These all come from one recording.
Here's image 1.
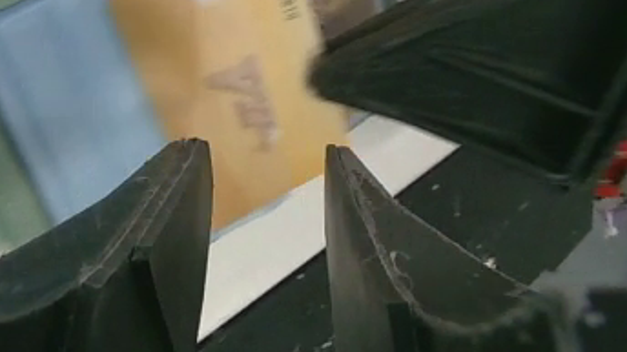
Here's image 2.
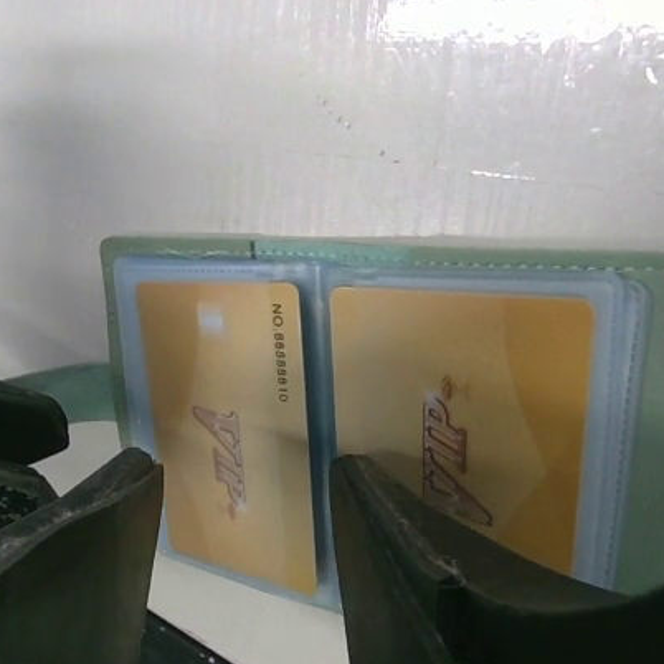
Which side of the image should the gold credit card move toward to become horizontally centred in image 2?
Right.
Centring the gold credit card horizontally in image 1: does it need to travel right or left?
Right.
